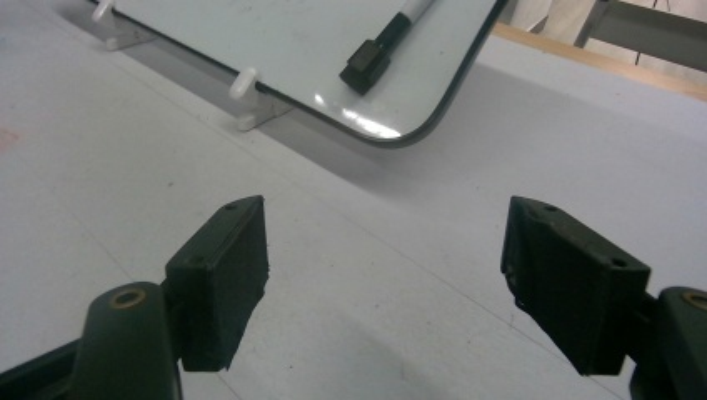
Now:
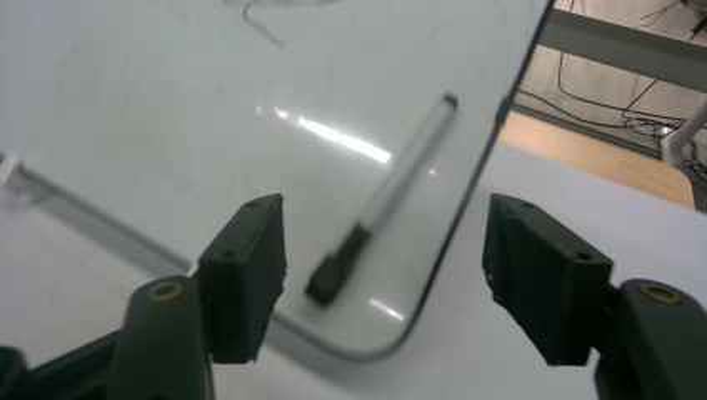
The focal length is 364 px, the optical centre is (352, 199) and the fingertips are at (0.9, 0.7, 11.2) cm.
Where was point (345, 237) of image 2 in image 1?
[388, 22]
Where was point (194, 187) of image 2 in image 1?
[254, 10]
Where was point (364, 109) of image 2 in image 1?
out of view
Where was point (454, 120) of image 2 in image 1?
out of view
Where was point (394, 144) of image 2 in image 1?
out of view
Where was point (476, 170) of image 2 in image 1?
out of view
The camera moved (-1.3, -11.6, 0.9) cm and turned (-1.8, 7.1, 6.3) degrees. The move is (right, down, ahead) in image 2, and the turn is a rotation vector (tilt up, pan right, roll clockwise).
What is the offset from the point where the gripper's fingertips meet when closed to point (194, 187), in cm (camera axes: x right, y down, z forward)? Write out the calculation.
In image 1: (254, 10)
Lens distortion: small
Corrected for the turn = (254, 10) rotated by (1.8, -7.1, -6.3) degrees = (179, 1)
Shift in y = 1 − 187 = -186 px
Pixels from centre = 1 − 199 = -198 px
Depth = (focal length × move down − pixels from centre × move ahead) ÷ shift = (364 × (-11.6) − (-198) × 0.9) ÷ (-186) = (-4222.4 − (-178.2)) ÷ (-186) = -4044.2 ÷ (-186) = 21.7 cm
Right of the camera = (x − centre x) × depth ÷ focal length = (194 − 352) × 21.7 ÷ 364 = -9.4 cm
Down from the camera = (y − centre y) × depth ÷ focal length = (187 − 199) × 21.7 ÷ 364 = -0.7 cm
Offset = (right, down, depth) − fingertips = (-9.4, -0.7, 21.7) − (0.9, 0.7, 11.2) = (-10.3, -1.4, 10.5) cm
Is that point where the fingertips would close? no
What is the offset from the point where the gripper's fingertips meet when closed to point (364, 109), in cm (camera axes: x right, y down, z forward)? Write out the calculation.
In image 1: out of view, so can't triangulate
Estimated depth ≈ 19.2 cm
Right of the camera = (x − centre x) × depth ÷ focal length = (364 − 352) × 19.2 ÷ 364 = 0.6 cm
Down from the camera = (y − centre y) × depth ÷ focal length = (109 − 199) × 19.2 ÷ 364 = -4.7 cm
Offset = (right, down, depth) − fingertips = (0.6, -4.7, 19.2) − (0.9, 0.7, 11.2) = (-0.3, -5.4, 8.0) cm
Is that point where the fingertips would close? no
